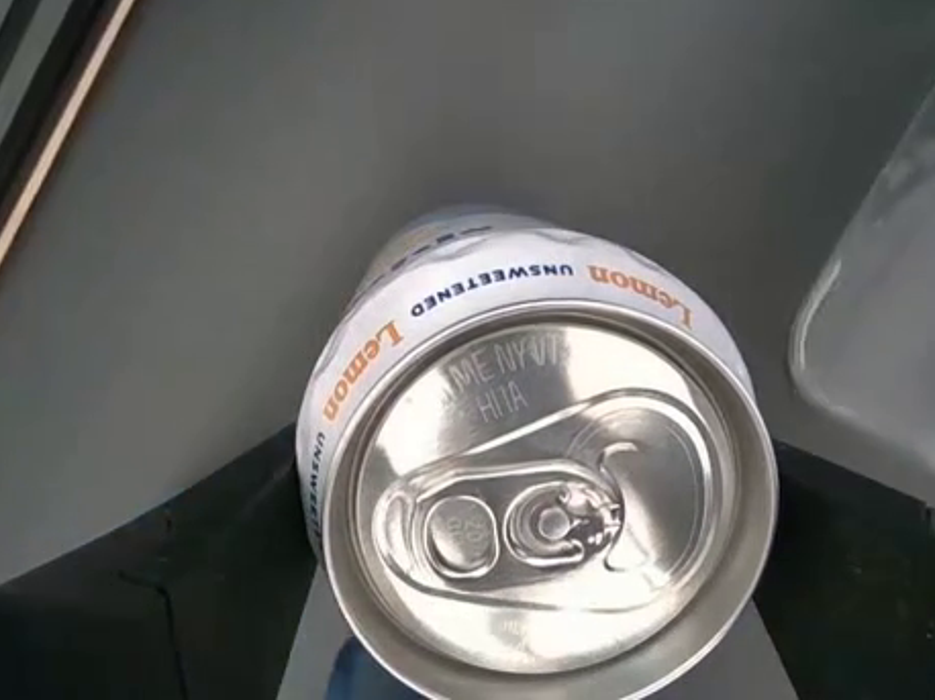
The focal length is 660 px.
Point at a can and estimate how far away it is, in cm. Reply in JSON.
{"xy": [539, 474], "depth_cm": 8.4}
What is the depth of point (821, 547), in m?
0.079
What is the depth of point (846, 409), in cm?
21.6
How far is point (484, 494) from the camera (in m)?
0.084
